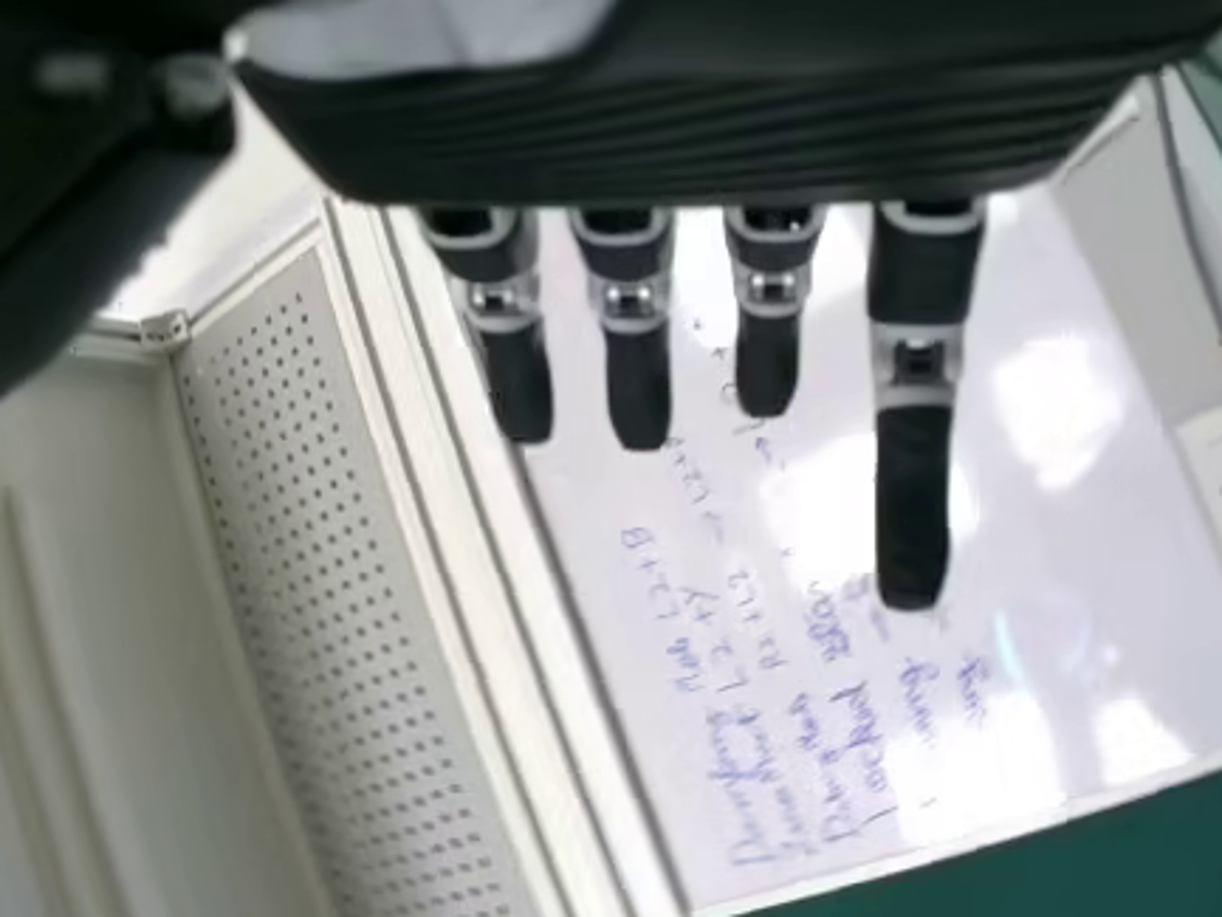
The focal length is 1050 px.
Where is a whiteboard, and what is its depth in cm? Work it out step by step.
Pixel: (825, 737)
Opposite edges: (577, 604), (1146, 395)
Size in the image = √((1146 − 577)² + (604 − 395)²) = 606 px
True size ≈ 32.8 cm
Depth = focal length × true size ÷ size in the image = 1050 × 32.8 ÷ 606 = 56.8 cm
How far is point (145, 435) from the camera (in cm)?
66.0
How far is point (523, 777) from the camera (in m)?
0.584
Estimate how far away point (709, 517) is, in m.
0.573
